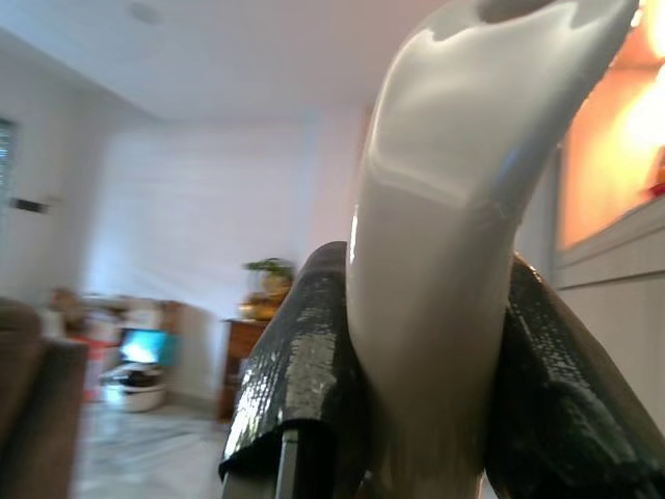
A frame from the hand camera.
> I want to know how far point (38, 373) is from the camera.
1: 87.0 cm
2: 158.8 cm
1
> What's the depth of point (433, 438) in this frame?
1: 6.2 cm
2: 1.5 cm
3: 3.0 cm
1
> Tell me which of point (31, 351) and point (344, 321) sits nearer to the lens.
1: point (344, 321)
2: point (31, 351)
1
